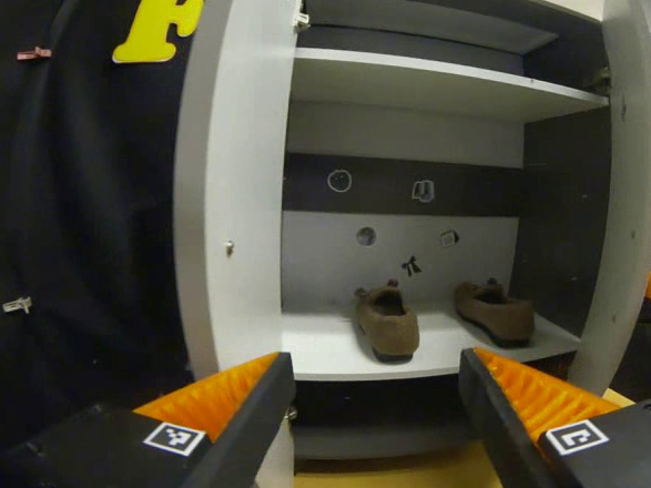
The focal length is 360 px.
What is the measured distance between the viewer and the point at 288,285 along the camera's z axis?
712 mm

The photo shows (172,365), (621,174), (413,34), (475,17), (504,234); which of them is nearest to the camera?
(621,174)

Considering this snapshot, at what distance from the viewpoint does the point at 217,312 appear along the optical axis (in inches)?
6.41

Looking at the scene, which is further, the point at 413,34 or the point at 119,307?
the point at 119,307

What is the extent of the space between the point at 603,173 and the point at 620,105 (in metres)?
0.13

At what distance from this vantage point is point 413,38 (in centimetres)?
60.7

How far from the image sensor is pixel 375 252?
0.70m

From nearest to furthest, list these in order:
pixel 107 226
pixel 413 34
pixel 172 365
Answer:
pixel 413 34 → pixel 107 226 → pixel 172 365

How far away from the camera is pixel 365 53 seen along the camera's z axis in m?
0.38

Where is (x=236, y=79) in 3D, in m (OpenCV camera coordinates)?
(-0.048, -0.092, 0.159)

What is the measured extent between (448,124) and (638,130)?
1.333 ft

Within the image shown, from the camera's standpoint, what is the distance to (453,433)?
517 millimetres

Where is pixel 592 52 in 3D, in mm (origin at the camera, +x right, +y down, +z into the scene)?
(438, -347, 378)

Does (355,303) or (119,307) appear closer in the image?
(355,303)

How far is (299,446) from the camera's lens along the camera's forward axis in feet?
1.63

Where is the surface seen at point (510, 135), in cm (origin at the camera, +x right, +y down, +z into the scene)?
(40.1, -26.0, 66.0)

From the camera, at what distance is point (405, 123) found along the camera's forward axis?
647mm

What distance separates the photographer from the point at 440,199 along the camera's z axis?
0.68m

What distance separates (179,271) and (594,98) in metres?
0.59

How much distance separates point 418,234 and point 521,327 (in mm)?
304

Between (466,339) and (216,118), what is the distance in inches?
21.35

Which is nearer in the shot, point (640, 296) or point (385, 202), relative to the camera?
point (640, 296)

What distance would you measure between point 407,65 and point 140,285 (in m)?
0.86
